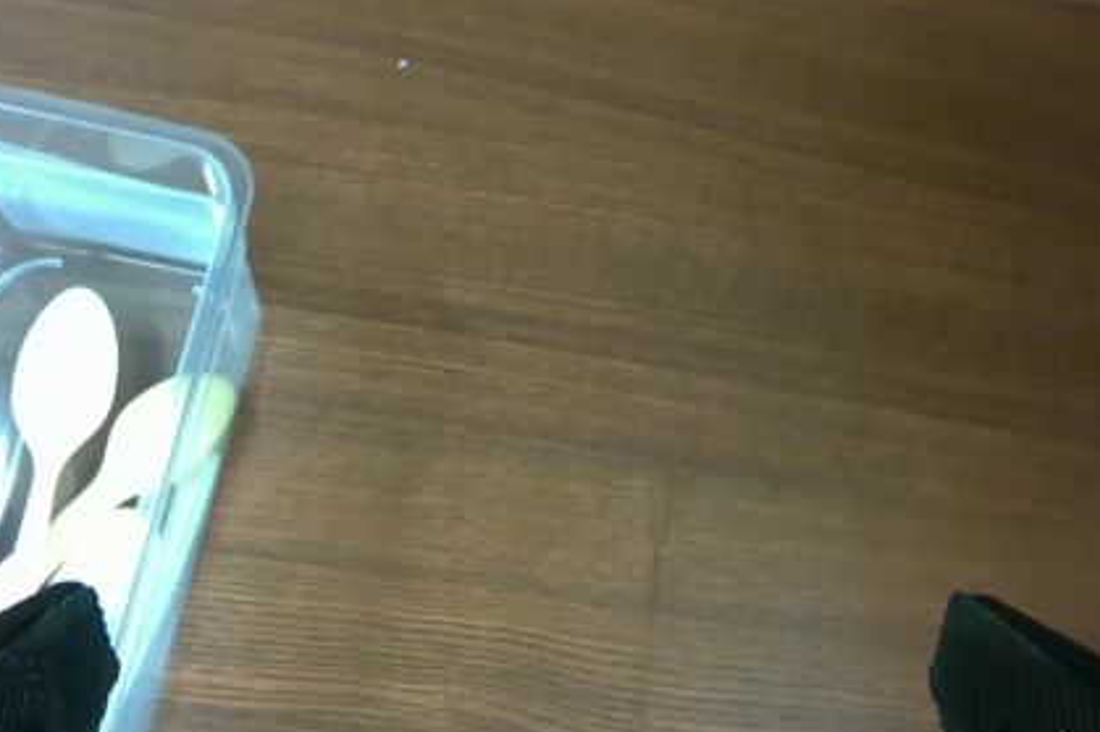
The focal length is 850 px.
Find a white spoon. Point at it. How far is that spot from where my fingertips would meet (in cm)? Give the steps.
Where the fingertips would meet: pixel (517, 629), depth ≈ 9.5 cm
White spoon: pixel (69, 350), depth ≈ 31.5 cm
Forward = object depth - fingertip depth = 31.5 - 9.5 = 22.0 cm
Right of the fingertips ≈ -16.7 cm
Down from the fingertips ≈ -2.3 cm
Distance = sqrt(forward^2 + right^2 + down^2) = sqrt(22.0^2 + (-16.7)^2 + (-2.3)^2) = 27.7 cm
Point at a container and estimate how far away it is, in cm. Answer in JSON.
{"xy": [6, 192], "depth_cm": 31.1}
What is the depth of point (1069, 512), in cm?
37.0
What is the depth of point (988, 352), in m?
0.392
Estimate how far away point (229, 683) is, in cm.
30.4
